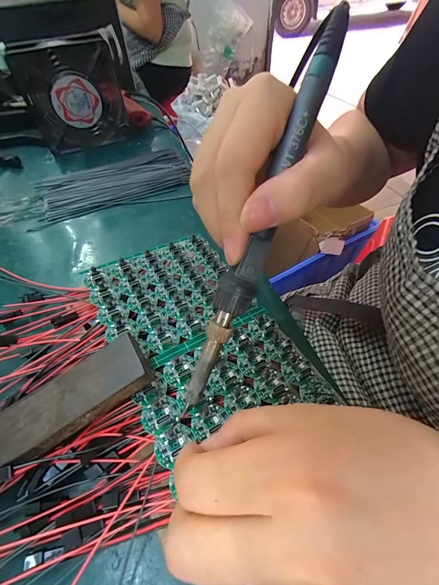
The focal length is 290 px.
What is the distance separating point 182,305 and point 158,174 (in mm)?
224

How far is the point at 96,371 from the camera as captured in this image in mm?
163

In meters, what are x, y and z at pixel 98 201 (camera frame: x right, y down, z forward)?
(-0.144, -0.108, 0.341)

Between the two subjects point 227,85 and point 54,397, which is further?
point 227,85

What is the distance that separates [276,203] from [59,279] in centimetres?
23.4

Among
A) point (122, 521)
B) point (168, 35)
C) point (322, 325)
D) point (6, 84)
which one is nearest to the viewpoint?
point (122, 521)

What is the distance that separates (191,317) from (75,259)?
0.519 feet

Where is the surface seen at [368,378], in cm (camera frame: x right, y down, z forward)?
(14.6, 8.5, 28.2)

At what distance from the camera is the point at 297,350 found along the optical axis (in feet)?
0.652

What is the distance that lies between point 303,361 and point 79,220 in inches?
11.06

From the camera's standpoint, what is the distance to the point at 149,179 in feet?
1.183

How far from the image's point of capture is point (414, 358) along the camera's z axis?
18.2 centimetres

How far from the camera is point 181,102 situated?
3.827ft

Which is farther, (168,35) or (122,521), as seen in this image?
(168,35)

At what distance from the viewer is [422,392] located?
183 millimetres

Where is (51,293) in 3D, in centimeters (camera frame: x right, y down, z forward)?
(-14.3, 0.1, 24.5)

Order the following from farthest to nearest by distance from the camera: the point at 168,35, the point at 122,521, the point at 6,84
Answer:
the point at 168,35, the point at 6,84, the point at 122,521

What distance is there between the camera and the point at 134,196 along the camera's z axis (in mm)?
348

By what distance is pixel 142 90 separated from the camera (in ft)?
1.756

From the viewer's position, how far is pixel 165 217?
12.90 inches

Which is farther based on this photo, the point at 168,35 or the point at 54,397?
the point at 168,35

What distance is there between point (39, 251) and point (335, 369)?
0.328 metres

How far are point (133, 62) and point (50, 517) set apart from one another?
1.426 meters
